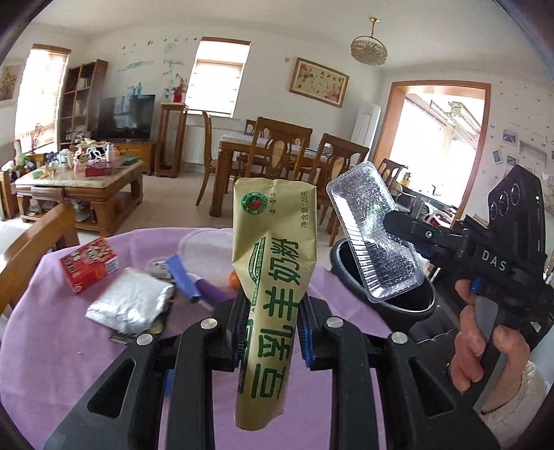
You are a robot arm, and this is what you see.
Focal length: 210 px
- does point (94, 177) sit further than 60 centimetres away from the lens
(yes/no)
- Yes.
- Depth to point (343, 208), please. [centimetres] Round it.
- 17 centimetres.
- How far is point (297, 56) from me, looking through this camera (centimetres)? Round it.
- 266 centimetres.
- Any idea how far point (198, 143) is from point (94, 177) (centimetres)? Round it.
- 207 centimetres.
